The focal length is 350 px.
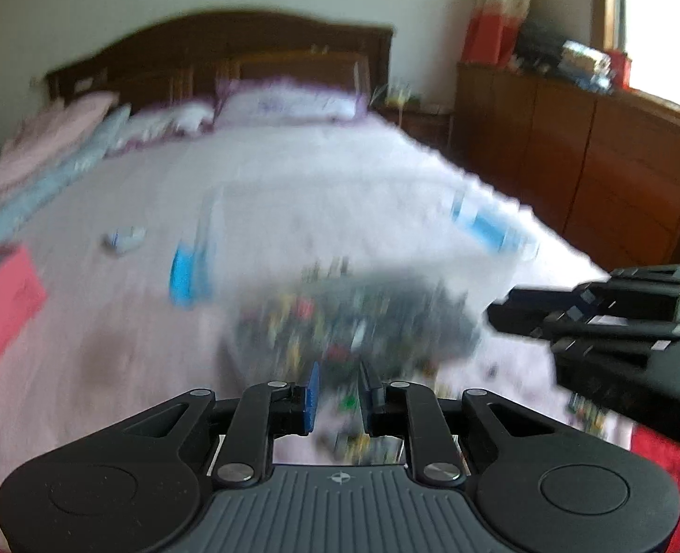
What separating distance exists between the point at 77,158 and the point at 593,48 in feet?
8.19

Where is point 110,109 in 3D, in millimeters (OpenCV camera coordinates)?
(-1208, -891, 1404)

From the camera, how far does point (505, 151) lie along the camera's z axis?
1.64m

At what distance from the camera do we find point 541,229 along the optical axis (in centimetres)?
61.2

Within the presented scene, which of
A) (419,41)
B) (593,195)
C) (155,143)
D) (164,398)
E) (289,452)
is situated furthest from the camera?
(419,41)

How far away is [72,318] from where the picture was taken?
14.21 inches

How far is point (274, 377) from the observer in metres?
0.27

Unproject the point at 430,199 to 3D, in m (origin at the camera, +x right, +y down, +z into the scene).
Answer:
(0.109, -0.093, 0.409)

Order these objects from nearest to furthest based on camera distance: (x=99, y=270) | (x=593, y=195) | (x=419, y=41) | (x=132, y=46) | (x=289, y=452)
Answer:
1. (x=289, y=452)
2. (x=99, y=270)
3. (x=593, y=195)
4. (x=132, y=46)
5. (x=419, y=41)

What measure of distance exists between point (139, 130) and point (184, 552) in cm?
172.1

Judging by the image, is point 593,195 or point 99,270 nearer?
point 99,270

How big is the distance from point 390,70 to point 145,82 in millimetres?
1426

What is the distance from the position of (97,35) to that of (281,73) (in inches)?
46.93

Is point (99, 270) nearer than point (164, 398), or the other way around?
point (164, 398)

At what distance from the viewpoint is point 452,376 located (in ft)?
1.04

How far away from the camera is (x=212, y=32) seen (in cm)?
148.7

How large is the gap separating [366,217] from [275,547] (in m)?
0.38

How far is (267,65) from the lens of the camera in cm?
162.2

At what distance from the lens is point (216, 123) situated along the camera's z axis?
1473 mm

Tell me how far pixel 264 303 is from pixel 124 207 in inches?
25.82

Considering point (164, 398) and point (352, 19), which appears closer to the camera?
point (164, 398)

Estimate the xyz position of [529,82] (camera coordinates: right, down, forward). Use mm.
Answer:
(925, -957, 1343)

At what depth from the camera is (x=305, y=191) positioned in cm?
36.5
